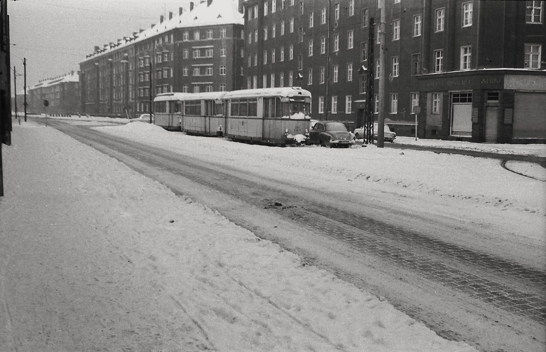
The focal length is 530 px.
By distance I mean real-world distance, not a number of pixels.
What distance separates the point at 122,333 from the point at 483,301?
3.63 meters

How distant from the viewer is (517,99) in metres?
35.6

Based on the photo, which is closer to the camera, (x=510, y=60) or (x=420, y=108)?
(x=510, y=60)

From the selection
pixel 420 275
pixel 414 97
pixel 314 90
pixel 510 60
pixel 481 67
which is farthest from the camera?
pixel 314 90

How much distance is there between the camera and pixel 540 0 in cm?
314

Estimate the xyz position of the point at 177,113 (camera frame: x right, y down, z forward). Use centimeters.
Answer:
(-880, -574, 4909)

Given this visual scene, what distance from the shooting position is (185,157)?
2347 centimetres

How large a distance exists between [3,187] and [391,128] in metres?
40.9

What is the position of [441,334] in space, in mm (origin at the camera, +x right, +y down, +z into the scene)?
(1492, 1403, 4719)

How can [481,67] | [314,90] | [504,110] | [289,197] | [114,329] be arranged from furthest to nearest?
[314,90], [504,110], [481,67], [289,197], [114,329]

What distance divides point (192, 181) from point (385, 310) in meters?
10.6

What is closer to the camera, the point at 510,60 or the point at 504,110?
the point at 510,60

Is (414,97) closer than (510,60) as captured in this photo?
No

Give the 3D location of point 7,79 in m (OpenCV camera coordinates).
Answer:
(-13.41, -4.88, 26.88)

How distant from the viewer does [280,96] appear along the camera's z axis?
3144 centimetres

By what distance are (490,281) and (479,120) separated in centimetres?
3482

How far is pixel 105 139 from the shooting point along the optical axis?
3544 cm

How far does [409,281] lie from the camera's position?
624 cm

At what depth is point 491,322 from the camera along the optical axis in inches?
196

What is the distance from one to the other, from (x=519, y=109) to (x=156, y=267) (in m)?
35.1

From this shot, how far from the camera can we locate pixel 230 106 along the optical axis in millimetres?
37625

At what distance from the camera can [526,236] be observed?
859 cm

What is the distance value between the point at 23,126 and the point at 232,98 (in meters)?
28.7
